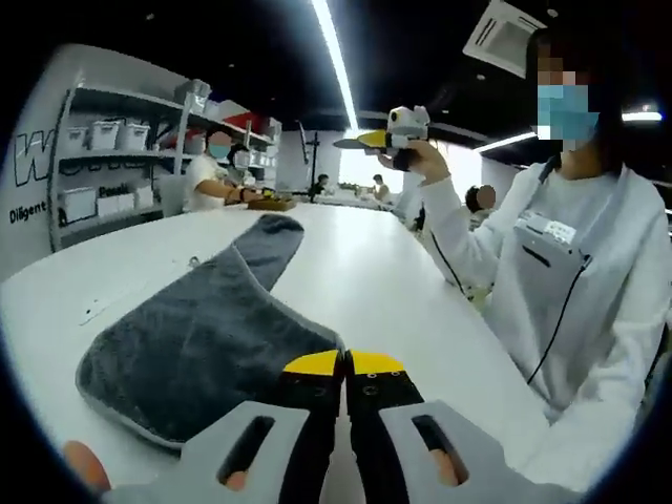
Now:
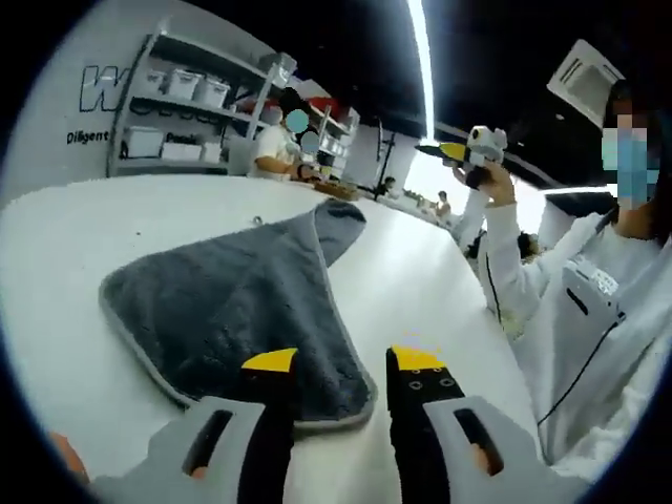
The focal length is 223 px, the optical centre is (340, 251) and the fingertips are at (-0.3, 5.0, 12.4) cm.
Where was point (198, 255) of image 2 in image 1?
[144, 319]
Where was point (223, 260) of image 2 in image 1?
[167, 316]
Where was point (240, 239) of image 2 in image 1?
[179, 289]
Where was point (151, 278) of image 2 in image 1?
[111, 354]
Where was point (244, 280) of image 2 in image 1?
[190, 334]
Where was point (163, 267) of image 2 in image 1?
[117, 340]
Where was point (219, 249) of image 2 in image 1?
[162, 305]
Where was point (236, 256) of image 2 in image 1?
[179, 308]
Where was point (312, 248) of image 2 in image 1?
[245, 279]
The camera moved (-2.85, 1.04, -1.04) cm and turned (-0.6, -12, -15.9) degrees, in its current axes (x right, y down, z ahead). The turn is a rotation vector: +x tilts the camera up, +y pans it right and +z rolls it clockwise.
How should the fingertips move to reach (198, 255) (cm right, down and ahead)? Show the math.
Match in image 1: (144, 319)
Lens distortion: large, but it has little effect on this depth
With the camera's turn undone = (144, 319) rotated by (0.6, 12, 15.9) degrees = (206, 265)
Shift in y = 265 - 255 = 10 px
Pixels from centre = 265 - 251 = 14 px
Depth = (focal length × move down - pixels from centre × move ahead) / shift = (223 × 1.04 - 14 × (-1.04)) / 10 = (231.92 - (-14.56)) / 10 = 246.48 / 10 = 24.6 cm
Right of the camera ≈ -18.2 cm
Down from the camera ≈ 0.5 cm
Offset = (right, down, depth) - fingertips = (-18.2, 0.5, 24.6) - (-0.3, 5.0, 12.4) = (-17.9, -4.5, 12.2) cm
Would closing now pinch that exact spot? no
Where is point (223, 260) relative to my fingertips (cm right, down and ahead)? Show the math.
Match in image 1: (167, 316)
Lens distortion: too large to triangulate
Depth ≈ 24.8 cm
Right of the camera ≈ -14.5 cm
Down from the camera ≈ 1.1 cm
Offset = (right, down, depth) - fingertips = (-14.5, 1.1, 24.8) - (-0.3, 5.0, 12.4) = (-14.2, -3.9, 12.4) cm
Would closing now pinch that exact spot? no
